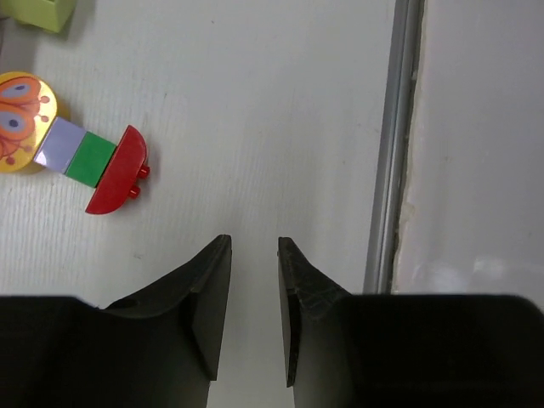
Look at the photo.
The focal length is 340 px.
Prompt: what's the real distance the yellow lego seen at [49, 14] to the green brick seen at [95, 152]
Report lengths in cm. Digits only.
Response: 8.8

